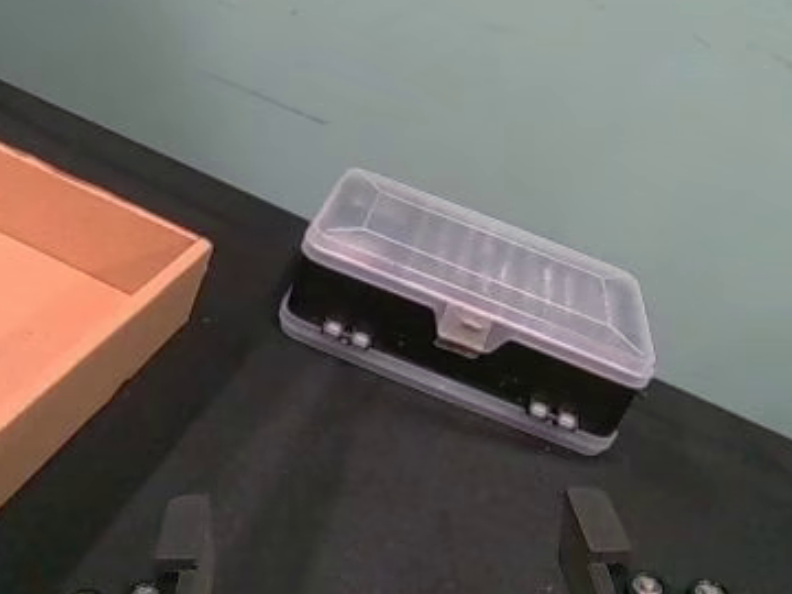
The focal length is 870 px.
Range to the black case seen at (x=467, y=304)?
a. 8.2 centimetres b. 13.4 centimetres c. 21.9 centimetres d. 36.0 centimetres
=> d
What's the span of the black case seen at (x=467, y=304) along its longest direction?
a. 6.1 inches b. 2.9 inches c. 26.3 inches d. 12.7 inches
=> a
